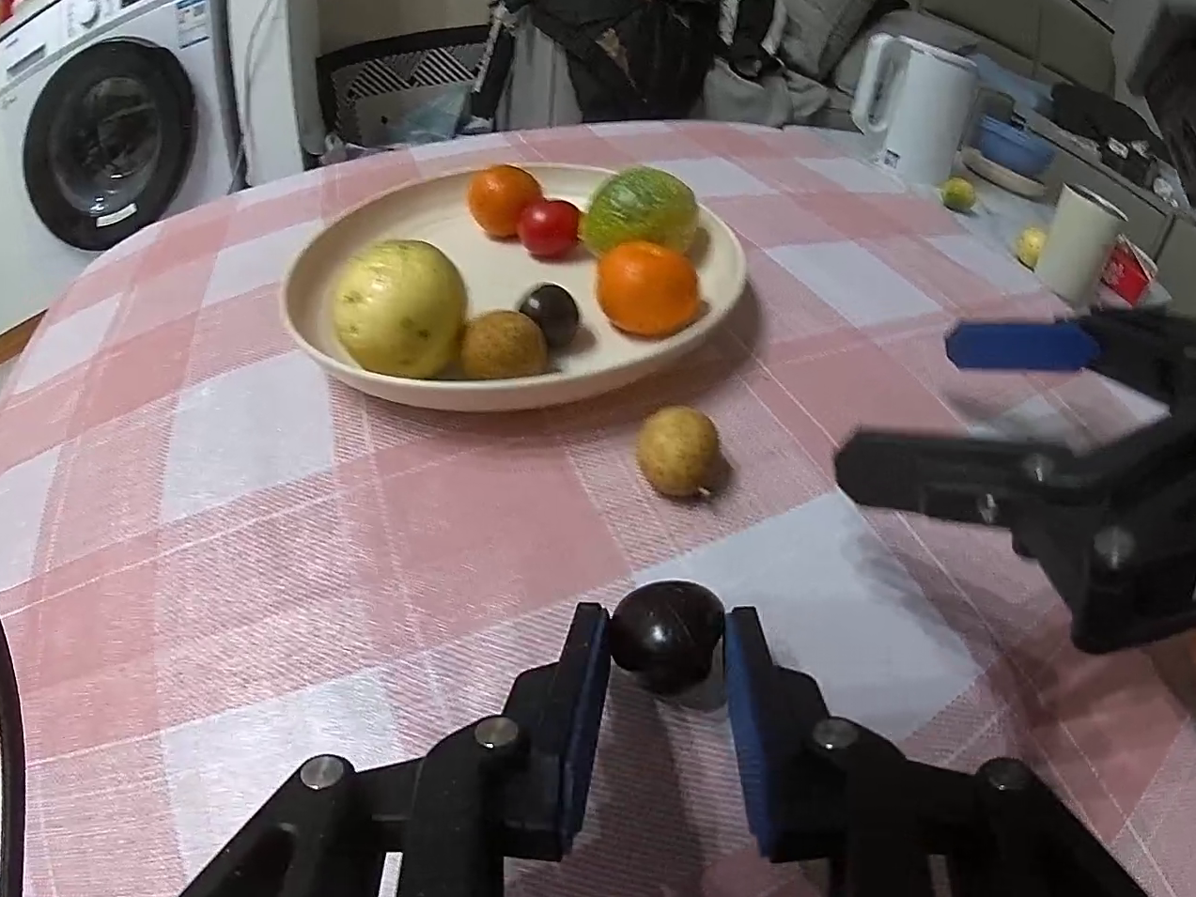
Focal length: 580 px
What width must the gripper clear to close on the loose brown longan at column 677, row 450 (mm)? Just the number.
29
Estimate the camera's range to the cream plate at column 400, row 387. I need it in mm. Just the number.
185
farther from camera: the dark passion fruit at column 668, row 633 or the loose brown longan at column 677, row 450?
loose brown longan
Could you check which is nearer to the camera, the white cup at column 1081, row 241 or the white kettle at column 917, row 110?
white cup
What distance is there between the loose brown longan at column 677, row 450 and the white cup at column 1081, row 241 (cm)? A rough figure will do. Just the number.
72
